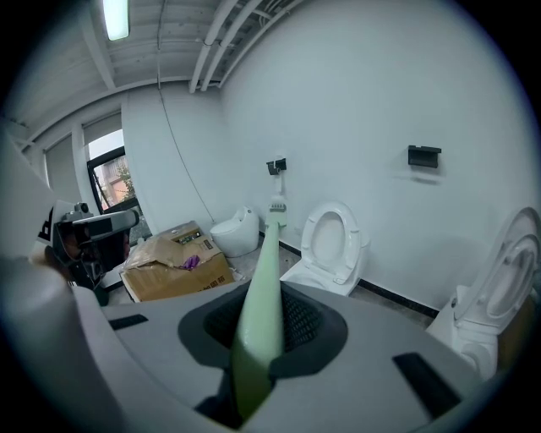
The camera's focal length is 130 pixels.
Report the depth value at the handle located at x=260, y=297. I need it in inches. 3.3 inches
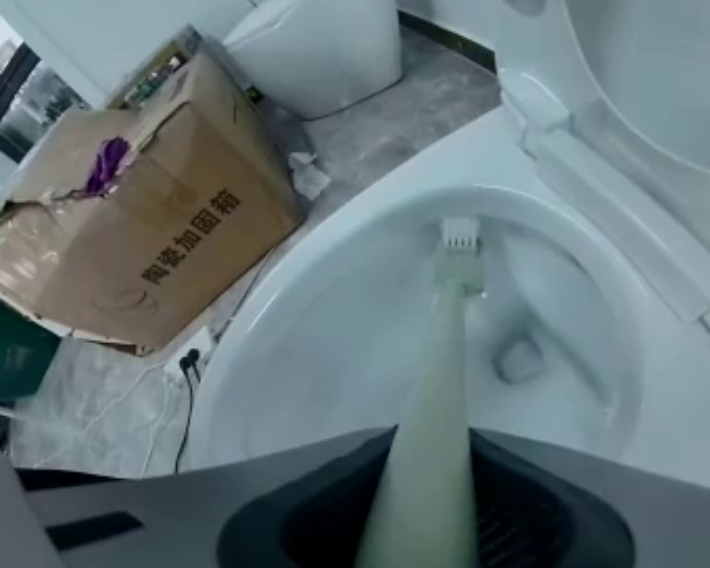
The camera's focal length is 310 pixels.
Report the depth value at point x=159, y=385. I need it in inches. 40.4 inches
